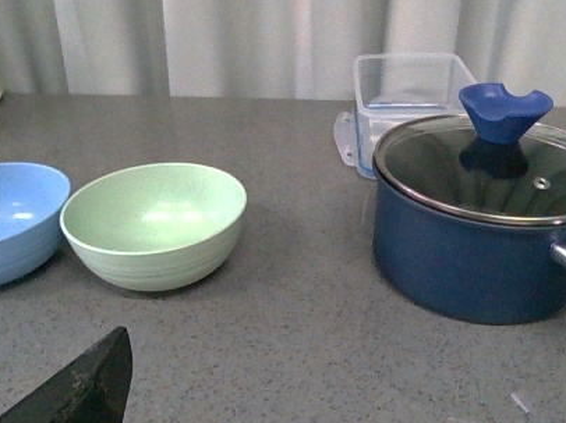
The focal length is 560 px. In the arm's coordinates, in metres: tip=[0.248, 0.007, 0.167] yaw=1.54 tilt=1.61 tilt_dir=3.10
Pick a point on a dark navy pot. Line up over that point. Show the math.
Dark navy pot: pixel (491, 240)
Where the gripper would land: below the picture
Gap right in the picture ≈ 0.103 m
Gap up in the picture ≈ 0.212 m
Picture right, in the arm's axes = (cos(yaw), sin(yaw)) = (cos(1.54), sin(1.54)) = (0.031, 1.000)
Picture up, in the arm's axes = (-sin(yaw), cos(yaw)) = (-1.000, 0.031)
Move = gap right * picture right + gap up * picture up = 0.103 * (0.031, 1.000) + 0.212 * (-1.000, 0.031) = (-0.209, 0.110) m
New position = tip + move = (0.248, 0.007) + (-0.209, 0.110) = (0.039, 0.117) m
Distance to move = sqrt((-0.209)^2 + 0.110^2) = 0.236 m
Already lined up (within 0.02 m)? 0.236 >= 0.02, so no
